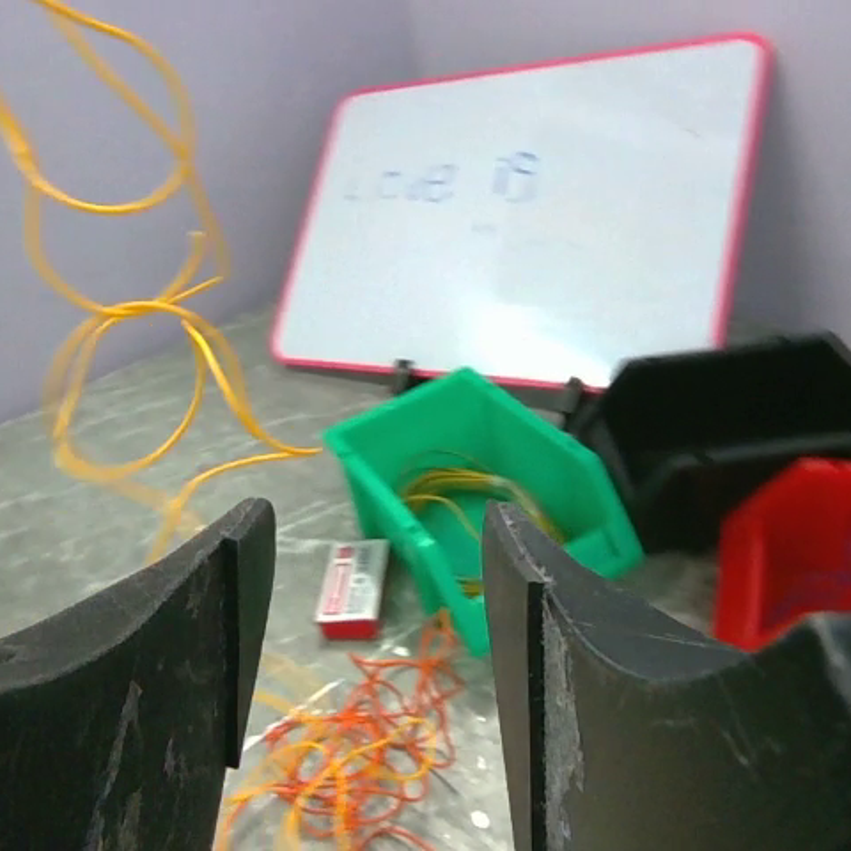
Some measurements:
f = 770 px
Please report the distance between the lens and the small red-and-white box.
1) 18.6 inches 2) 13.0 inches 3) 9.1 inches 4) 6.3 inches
1
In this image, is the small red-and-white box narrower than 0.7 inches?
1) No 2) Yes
1
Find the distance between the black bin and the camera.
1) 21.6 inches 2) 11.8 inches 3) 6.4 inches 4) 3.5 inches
1
